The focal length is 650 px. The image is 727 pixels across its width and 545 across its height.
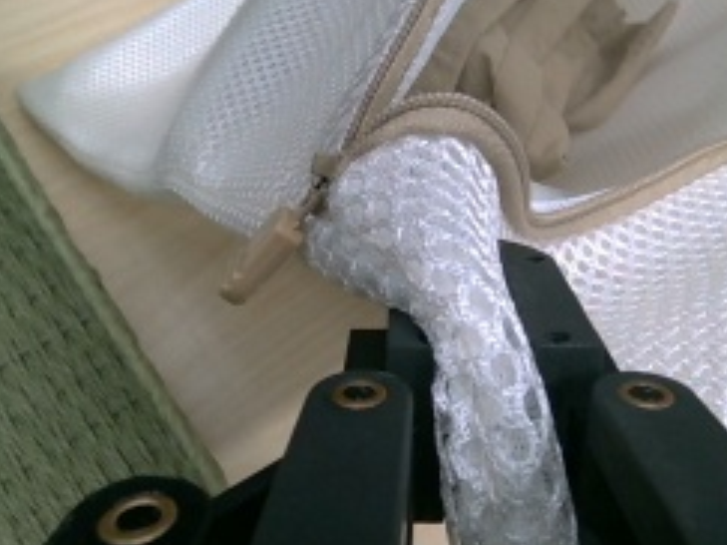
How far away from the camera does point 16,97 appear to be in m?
0.396

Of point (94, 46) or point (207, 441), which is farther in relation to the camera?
point (94, 46)

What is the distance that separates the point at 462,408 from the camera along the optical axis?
82 millimetres

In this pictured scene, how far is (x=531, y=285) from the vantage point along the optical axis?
100 mm

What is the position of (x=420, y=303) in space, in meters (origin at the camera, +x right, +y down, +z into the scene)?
(0.008, 0.005, 0.093)

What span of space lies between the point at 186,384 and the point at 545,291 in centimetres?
27.3

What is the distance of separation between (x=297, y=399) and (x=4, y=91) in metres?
0.248

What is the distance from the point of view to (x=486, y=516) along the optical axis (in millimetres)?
76

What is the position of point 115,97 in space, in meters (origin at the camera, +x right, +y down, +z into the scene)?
(-0.141, -0.100, 0.391)

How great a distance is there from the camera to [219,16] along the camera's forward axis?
419mm

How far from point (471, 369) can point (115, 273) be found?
1.021 ft

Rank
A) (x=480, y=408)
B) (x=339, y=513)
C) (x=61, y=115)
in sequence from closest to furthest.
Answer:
(x=339, y=513) < (x=480, y=408) < (x=61, y=115)

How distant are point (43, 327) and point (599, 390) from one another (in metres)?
0.327

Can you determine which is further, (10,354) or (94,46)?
(94,46)

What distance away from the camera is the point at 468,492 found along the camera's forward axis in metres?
0.077

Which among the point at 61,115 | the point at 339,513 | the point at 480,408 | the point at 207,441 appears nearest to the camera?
the point at 339,513

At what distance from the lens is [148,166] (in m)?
0.371

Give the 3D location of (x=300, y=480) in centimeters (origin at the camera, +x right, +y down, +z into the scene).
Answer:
(-0.6, 2.0, 6.2)

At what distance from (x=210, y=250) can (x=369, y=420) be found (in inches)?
12.22

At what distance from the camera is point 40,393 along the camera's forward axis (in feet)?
1.076

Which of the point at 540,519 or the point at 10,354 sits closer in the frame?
the point at 540,519

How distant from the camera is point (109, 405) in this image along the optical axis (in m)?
0.328

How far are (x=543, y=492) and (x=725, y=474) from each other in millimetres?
23
